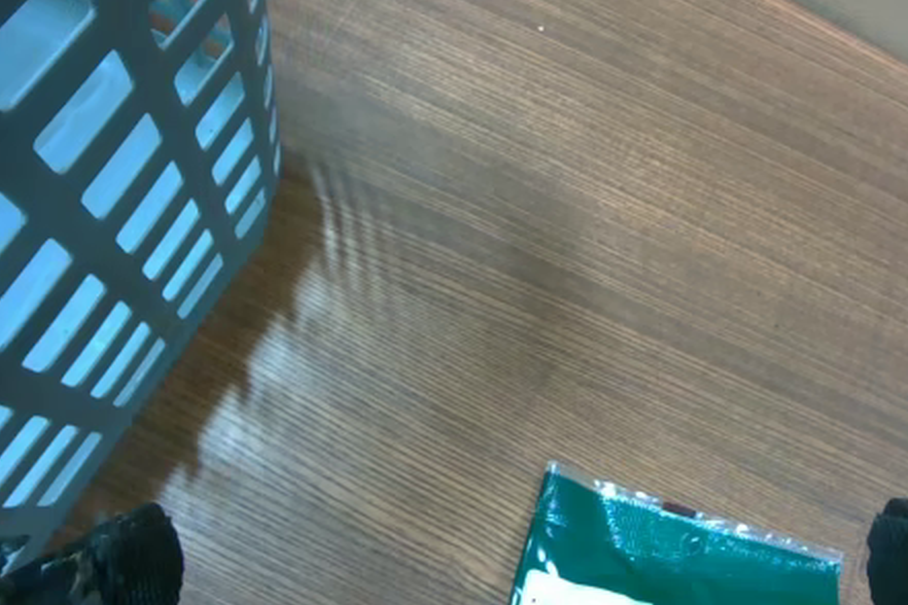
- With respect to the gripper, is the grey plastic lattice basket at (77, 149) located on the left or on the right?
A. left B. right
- A
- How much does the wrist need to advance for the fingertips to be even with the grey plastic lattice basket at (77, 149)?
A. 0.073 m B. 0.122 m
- A
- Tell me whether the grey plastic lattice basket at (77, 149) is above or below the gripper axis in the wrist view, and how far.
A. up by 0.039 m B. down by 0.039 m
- A
